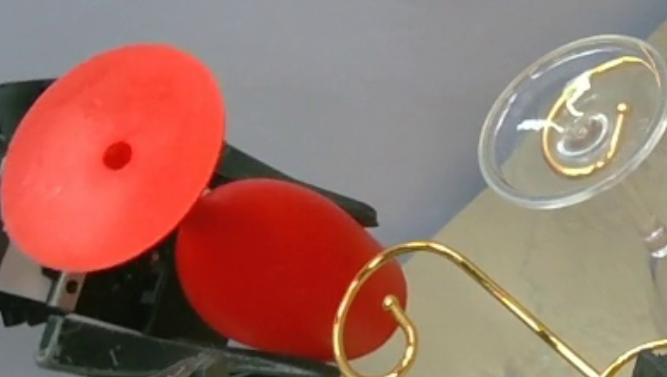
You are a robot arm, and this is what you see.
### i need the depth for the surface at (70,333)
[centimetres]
32.3

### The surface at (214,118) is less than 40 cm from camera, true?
Yes

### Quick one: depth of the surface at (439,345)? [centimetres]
66.5

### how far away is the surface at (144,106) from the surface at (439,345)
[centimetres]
48.7

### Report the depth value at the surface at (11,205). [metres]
0.232

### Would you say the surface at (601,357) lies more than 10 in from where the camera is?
Yes

